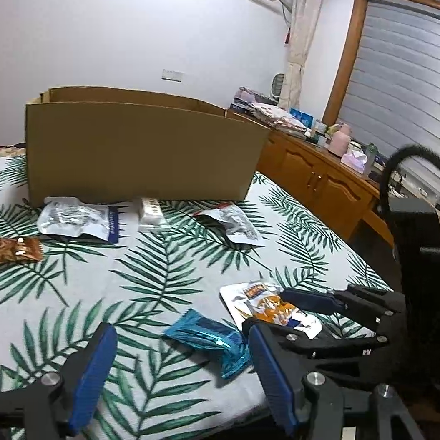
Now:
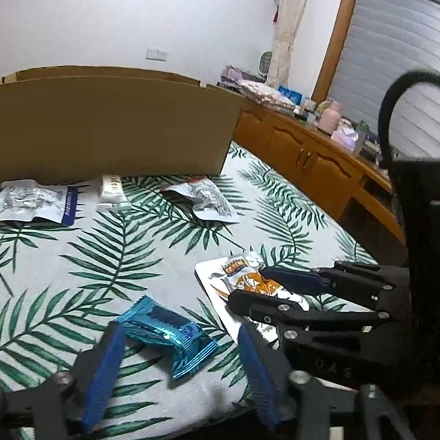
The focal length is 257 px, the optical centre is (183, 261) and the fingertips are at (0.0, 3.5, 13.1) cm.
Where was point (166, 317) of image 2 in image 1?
[214, 326]
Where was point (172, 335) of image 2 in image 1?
[223, 341]
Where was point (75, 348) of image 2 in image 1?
[133, 353]
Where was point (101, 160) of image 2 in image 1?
[136, 183]
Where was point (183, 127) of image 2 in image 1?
[215, 157]
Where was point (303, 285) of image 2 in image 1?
[319, 305]
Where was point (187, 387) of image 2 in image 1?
[232, 386]
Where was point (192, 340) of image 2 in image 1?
[238, 346]
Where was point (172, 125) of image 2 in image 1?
[205, 155]
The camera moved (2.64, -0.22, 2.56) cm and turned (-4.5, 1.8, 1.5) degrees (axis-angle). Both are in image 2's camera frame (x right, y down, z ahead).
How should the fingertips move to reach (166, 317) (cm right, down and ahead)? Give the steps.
In image 1: (214, 326)
Lens distortion: small
Without the rotation = (214, 326) rotated by (4.5, -1.8, -1.5) degrees = (207, 304)
Disparity in x = 207 - 166 = 41 px
Pixels from centre = 207 - 183 = 24 px
Depth = (focal length * move right - pixels from centre * move ahead) / disparity = (257 * 2.64 - 24 * 2.56) / 41 = (678.48 - 61.44) / 41 = 617.04 / 41 = 15.0 cm
Right of the camera = (x - centre x) * depth / focal length = (166 - 183) * 15.0 / 257 = -1.0 cm
Down from the camera = (y - centre y) * depth / focal length = (317 - 261) * 15.0 / 257 = 3.3 cm
Offset = (right, down, depth) - fingertips = (-1.0, 3.3, 15.0) - (0.0, 3.5, 13.1) = (-1.0, -0.2, 1.9) cm
If I closed now, would that point be between the fingertips? no
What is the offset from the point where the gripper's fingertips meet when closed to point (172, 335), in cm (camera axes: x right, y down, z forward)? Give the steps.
In image 1: (223, 341)
Lens distortion: small
Without the rotation = (223, 341) rotated by (4.5, -1.8, -1.5) degrees = (216, 318)
Disparity in x = 216 - 172 = 44 px
Pixels from centre = 216 - 183 = 33 px
Depth = (focal length * move right - pixels from centre * move ahead) / disparity = (257 * 2.64 - 33 * 2.56) / 44 = (678.48 - 84.48) / 44 = 594 / 44 = 13.5 cm
Right of the camera ≈ -0.6 cm
Down from the camera ≈ 4.1 cm
Offset = (right, down, depth) - fingertips = (-0.6, 4.1, 13.5) - (0.0, 3.5, 13.1) = (-0.6, 0.6, 0.4) cm
If I closed now, would that point be between the fingertips? yes
